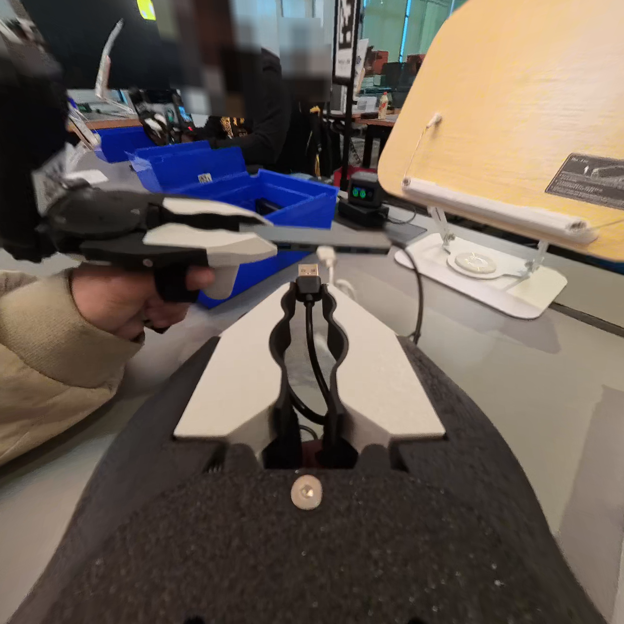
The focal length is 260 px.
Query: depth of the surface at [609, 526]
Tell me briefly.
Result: Roughly 182 mm from the viewpoint.
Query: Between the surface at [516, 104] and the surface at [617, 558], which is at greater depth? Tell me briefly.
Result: The surface at [516, 104] is further away.
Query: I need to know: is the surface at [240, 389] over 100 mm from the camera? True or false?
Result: false
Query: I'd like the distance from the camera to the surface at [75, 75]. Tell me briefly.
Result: I'd say 2501 mm.
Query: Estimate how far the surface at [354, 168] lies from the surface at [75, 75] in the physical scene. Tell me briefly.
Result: About 2809 mm, straight-line.
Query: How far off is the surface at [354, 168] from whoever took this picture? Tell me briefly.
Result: 2662 mm from the camera.
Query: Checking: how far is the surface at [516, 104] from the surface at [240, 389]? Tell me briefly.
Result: It's about 419 mm.
